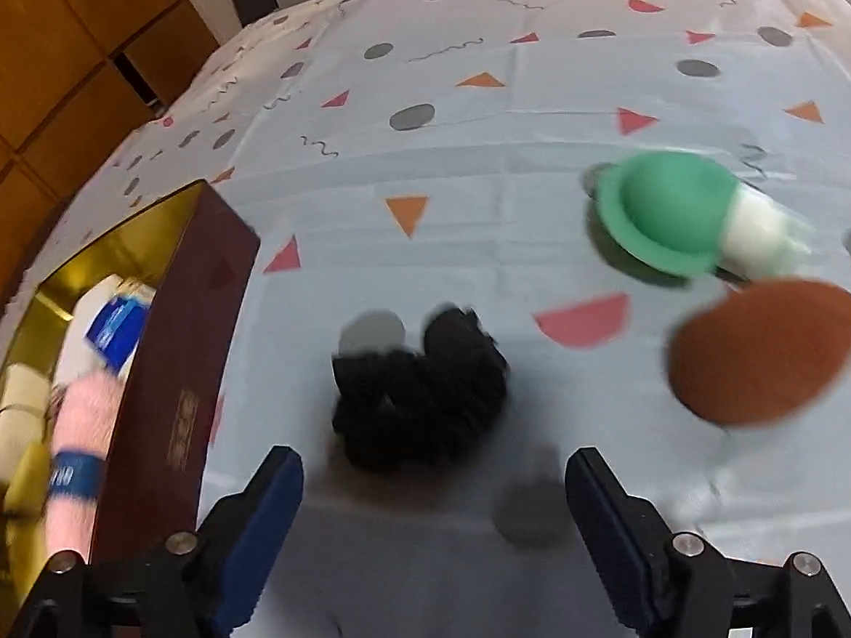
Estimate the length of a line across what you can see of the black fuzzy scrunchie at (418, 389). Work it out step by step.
Real span ≈ 4.4 cm
Opposite edges: (398, 348), (450, 465)
Span in the image = √((450 - 398)² + (465 - 348)²) = 128 px
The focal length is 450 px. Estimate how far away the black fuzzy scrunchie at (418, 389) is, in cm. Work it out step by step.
Distance from the camera = focal length × real span / span in the image = 450 × 4.4 / 128 = 15.5 cm
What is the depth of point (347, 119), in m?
0.308
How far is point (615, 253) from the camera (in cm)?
17.9
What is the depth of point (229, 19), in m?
1.087
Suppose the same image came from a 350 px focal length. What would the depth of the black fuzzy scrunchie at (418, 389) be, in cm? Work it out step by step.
Distance from the camera = focal length × real span / span in the image = 350 × 4.4 / 128 = 12.0 cm
